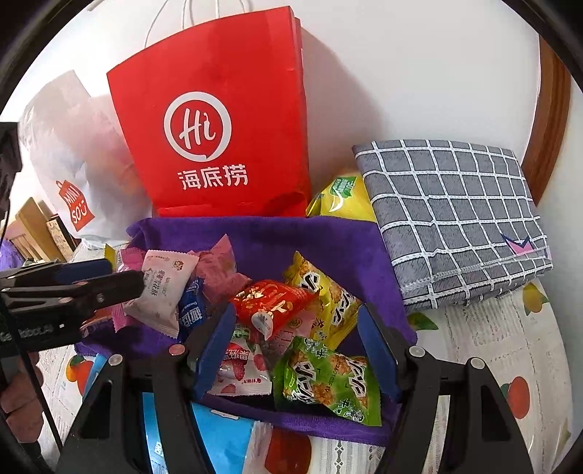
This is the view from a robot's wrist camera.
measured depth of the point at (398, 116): 26.3 cm
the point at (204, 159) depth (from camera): 22.5 cm
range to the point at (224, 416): 10.2 cm
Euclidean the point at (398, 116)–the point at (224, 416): 38.5 cm
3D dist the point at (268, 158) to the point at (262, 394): 21.8 cm
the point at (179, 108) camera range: 17.9 cm
